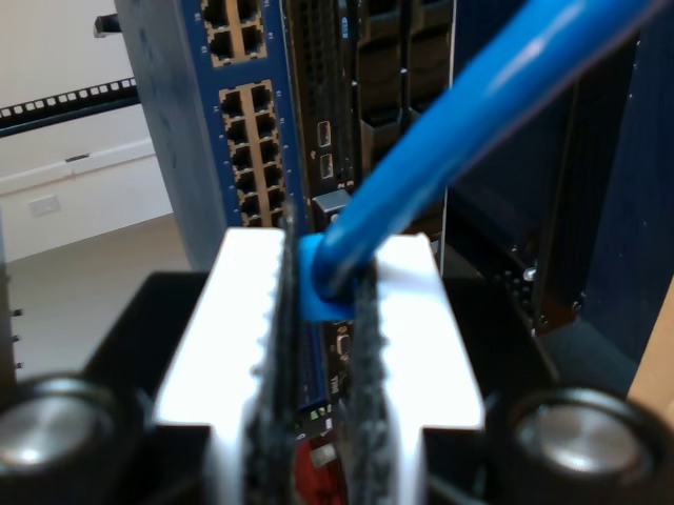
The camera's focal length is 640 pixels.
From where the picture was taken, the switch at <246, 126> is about 31.1 cm away.
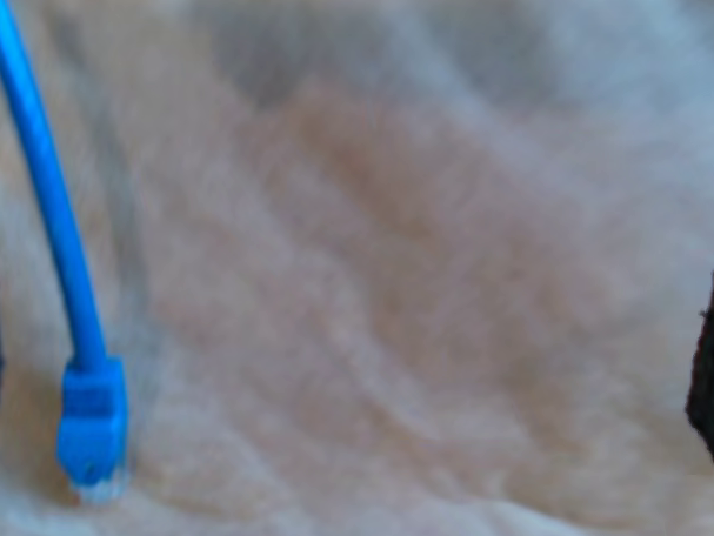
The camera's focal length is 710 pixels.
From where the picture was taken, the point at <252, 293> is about 20.6 cm away.
